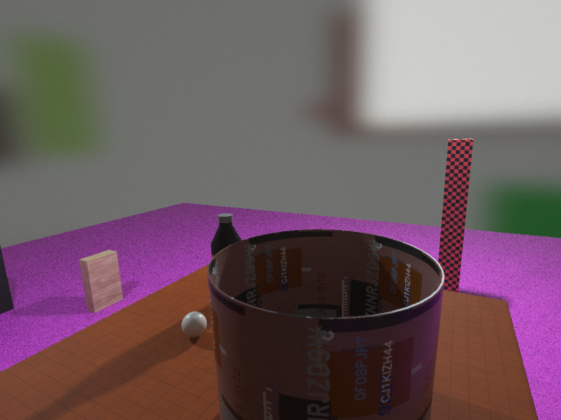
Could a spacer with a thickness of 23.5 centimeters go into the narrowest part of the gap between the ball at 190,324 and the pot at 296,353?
no
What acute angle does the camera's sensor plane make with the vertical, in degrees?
12
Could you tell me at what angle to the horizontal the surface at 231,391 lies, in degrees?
89
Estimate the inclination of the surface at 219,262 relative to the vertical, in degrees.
0
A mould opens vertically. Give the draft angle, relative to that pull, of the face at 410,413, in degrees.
1
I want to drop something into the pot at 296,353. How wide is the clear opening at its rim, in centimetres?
24.1
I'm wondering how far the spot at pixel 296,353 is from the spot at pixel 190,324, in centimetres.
36.5
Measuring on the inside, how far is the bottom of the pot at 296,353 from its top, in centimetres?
20.7
